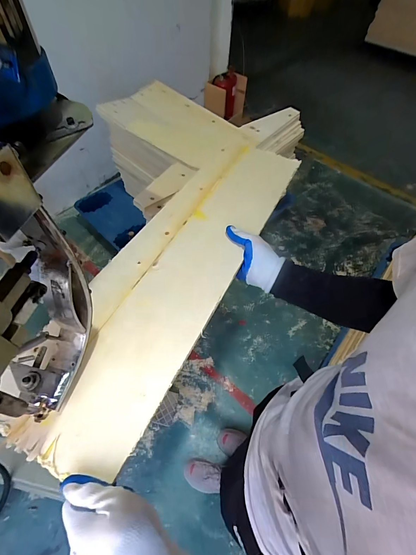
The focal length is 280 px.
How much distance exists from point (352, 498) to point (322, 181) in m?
2.392

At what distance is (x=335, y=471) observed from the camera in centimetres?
26.7

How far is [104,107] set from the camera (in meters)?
1.507

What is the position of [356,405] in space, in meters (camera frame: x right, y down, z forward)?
(0.152, 0.131, 0.285)

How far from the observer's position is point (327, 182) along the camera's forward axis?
2.277 metres

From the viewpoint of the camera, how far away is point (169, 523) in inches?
42.04

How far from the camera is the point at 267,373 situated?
140.1 centimetres

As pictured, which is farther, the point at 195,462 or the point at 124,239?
the point at 124,239

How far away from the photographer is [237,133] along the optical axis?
1.439 meters

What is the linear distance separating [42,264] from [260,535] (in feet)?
1.819

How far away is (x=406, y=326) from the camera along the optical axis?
0.824ft

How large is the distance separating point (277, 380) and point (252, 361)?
0.153m

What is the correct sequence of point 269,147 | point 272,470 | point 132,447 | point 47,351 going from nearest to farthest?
point 132,447 < point 47,351 < point 272,470 < point 269,147

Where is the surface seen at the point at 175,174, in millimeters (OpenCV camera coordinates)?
(-146, -457, 1236)

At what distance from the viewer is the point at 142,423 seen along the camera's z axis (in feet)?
1.181

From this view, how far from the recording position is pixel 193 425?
1268 mm

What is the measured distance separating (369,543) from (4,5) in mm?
546

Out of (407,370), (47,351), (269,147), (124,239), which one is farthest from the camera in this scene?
(124,239)

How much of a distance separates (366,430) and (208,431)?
1.160 m

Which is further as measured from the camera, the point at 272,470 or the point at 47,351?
the point at 272,470

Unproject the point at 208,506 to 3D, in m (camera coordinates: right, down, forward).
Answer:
(0.001, 0.910, 1.109)

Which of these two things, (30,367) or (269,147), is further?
(269,147)

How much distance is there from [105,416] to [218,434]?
1044mm
